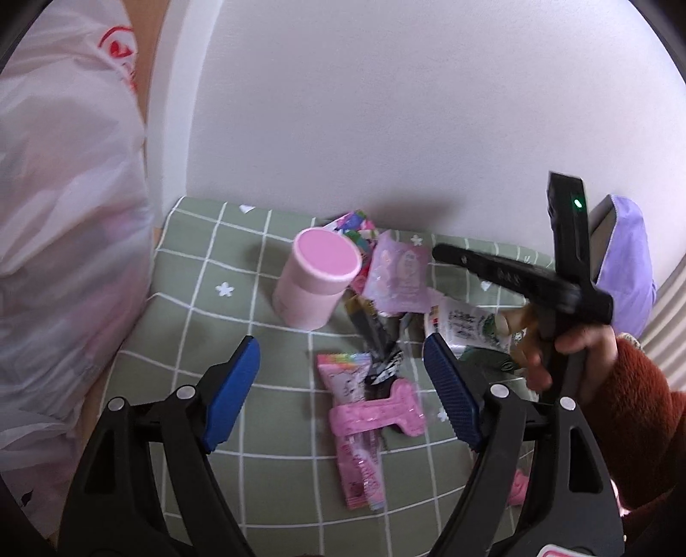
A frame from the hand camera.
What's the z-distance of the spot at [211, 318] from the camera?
17.9cm.
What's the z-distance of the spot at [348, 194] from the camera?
26.6cm.
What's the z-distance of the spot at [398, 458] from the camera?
15.8cm.
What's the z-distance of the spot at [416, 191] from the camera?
26.6cm.
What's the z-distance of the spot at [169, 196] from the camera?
20.8cm.
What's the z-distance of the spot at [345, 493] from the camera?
12.9cm.
